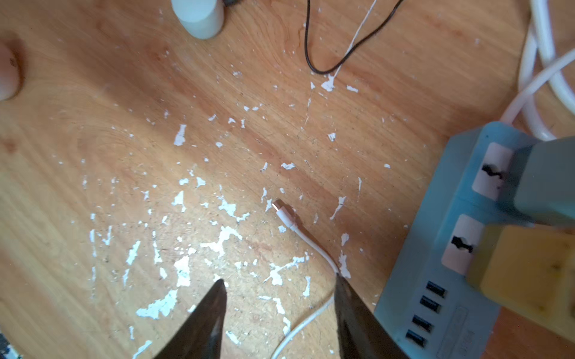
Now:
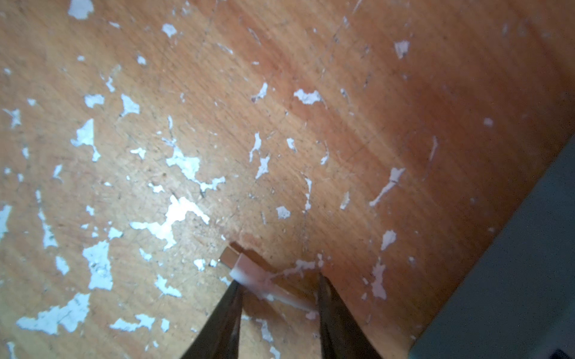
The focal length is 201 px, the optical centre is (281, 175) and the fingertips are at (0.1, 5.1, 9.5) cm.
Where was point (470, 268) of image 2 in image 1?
[399, 252]
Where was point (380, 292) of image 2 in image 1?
[346, 273]
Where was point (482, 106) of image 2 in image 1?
[381, 158]
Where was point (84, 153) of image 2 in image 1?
[177, 208]
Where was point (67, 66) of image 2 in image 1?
[172, 167]
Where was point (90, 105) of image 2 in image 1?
[182, 184]
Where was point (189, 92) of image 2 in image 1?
[229, 171]
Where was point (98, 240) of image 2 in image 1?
[183, 256]
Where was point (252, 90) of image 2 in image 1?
[260, 166]
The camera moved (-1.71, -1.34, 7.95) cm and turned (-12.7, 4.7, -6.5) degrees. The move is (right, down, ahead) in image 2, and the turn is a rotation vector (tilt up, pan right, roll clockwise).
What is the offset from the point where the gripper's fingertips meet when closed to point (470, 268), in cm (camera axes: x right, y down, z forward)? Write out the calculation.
In image 1: (399, 252)
Lens distortion: small
With the camera's turn undone = (399, 252) rotated by (12.7, -4.7, 6.5) degrees = (365, 213)
Disparity in x = 365 - 470 = -105 px
Pixels from centre = 365 - 281 = 84 px
Depth = (focal length × move right - pixels from centre × move ahead) / disparity = (201 × (-1.71) - 84 × 7.95) / (-105) = (-343.71 - 667.8) / (-105) = -1011.51 / (-105) = 9.6 cm
Right of the camera ≈ 9.1 cm
Down from the camera ≈ 4.2 cm
Offset = (right, down, depth) - fingertips = (9.1, 4.2, 9.6) - (0.1, 5.1, 9.5) = (9.0, -0.9, 0.1) cm
Would the fingertips close on that exact spot? no
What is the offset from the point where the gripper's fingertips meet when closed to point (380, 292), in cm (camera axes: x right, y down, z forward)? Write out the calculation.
In image 1: (346, 273)
Lens distortion: small
With the camera's turn undone = (346, 273) rotated by (12.7, -4.7, 6.5) degrees = (316, 226)
Disparity in y = 226 - 292 = -66 px
Pixels from centre = 226 - 175 = 51 px
Depth = (focal length × move down - pixels from centre × move ahead) / disparity = (201 × (-1.34) - 51 × 7.95) / (-66) = (-269.34 - 405.45) / (-66) = -674.79 / (-66) = 10.2 cm
Right of the camera ≈ 5.0 cm
Down from the camera ≈ 5.6 cm
Offset = (right, down, depth) - fingertips = (5.0, 5.6, 10.2) - (0.1, 5.1, 9.5) = (4.9, 0.5, 0.7) cm
Would the fingertips close on that exact spot? maybe
